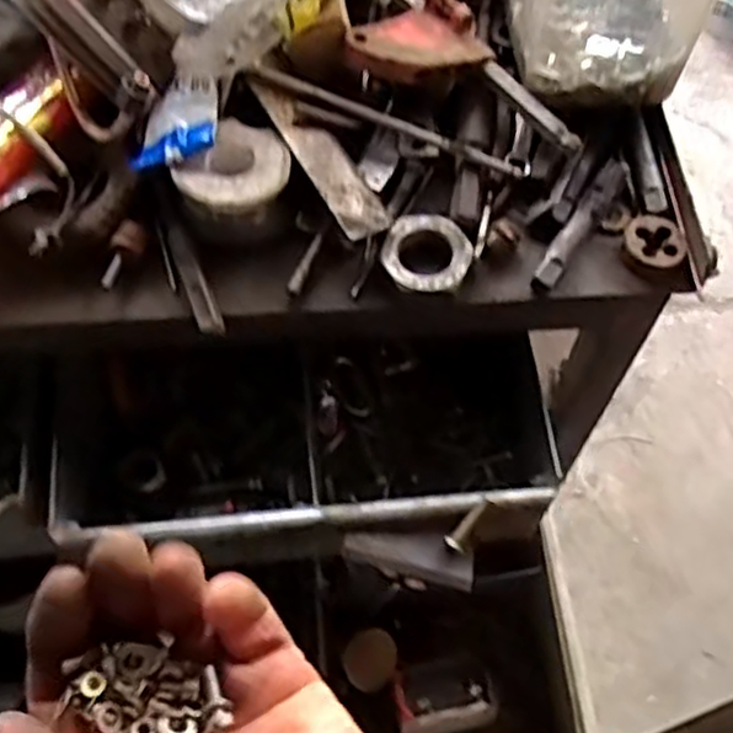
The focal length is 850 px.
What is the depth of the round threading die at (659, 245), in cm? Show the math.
Edge pixels: (622, 244), (686, 245)
True size ≈ 3.0 cm
Size in the image = sqrt((686 - 622)^2 + (245 - 244)^2) = 64 px
Depth = focal length * true size / size in the image = 850 * 3.0 / 64 = 39.8 cm
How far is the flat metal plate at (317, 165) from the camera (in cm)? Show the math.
Edge pixels: (253, 78), (359, 241)
True size ≈ 9.0 cm
Size in the image = sqrt((359 - 253)^2 + (241 - 78)^2) = 194 px
Depth = focal length * true size / size in the image = 850 * 9.0 / 194 = 39.4 cm
